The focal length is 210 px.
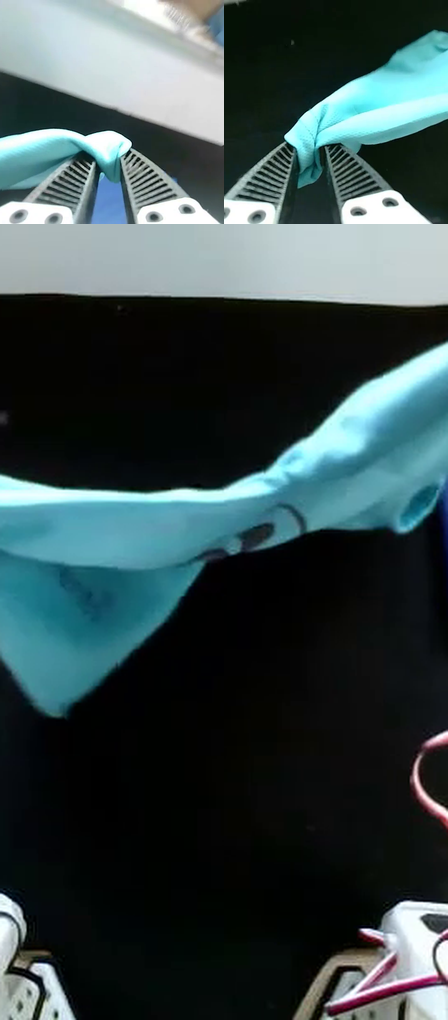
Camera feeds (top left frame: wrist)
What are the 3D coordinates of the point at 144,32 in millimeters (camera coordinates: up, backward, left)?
(152, -401, -62)

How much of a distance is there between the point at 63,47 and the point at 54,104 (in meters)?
0.136

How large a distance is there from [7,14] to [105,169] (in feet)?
1.402

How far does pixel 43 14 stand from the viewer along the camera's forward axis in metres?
0.410

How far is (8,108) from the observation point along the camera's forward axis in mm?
465

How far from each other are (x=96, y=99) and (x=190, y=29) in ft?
0.925

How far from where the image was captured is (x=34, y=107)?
1.611 ft

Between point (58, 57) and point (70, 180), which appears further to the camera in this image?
point (58, 57)

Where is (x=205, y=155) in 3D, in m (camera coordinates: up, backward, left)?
(-0.120, -0.579, -0.257)

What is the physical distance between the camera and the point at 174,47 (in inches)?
16.34

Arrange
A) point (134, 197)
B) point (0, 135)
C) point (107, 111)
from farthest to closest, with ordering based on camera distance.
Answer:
point (107, 111) → point (0, 135) → point (134, 197)

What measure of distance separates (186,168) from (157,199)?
1.597 ft

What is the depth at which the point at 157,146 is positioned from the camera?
54.0 cm

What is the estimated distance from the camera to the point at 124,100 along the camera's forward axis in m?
0.544

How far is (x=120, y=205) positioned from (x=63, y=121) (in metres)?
0.219

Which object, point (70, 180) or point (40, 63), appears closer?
point (70, 180)

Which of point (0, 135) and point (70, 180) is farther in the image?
point (0, 135)

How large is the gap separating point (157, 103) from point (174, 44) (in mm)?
167

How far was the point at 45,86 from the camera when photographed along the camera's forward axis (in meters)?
0.544

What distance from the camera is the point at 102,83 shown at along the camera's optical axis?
20.36 inches

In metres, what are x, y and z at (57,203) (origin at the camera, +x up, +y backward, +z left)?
(-0.036, -0.084, 0.021)

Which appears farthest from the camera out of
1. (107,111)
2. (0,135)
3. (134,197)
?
(107,111)

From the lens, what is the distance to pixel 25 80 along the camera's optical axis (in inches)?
20.95
